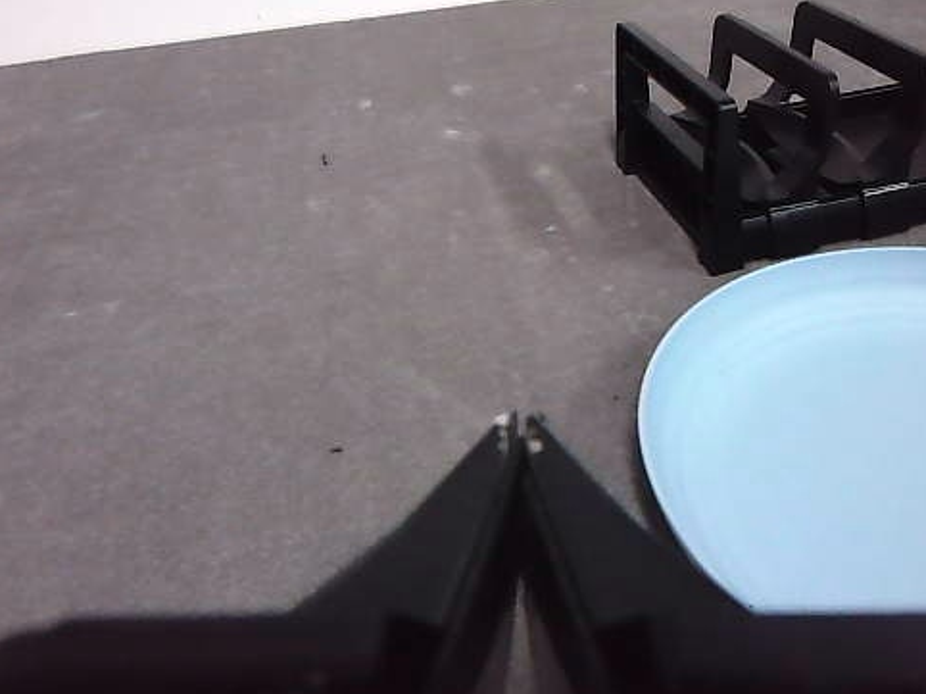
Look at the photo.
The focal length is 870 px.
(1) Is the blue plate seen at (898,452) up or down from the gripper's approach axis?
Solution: down
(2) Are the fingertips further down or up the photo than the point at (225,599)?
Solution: up
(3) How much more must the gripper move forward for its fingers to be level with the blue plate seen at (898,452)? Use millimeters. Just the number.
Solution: 129
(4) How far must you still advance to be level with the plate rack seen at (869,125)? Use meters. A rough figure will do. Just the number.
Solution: 0.35
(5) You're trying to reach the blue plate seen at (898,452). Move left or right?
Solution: right
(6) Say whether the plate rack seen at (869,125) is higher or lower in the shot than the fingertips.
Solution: higher
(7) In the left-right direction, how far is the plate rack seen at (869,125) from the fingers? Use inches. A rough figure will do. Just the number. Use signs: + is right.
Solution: 7
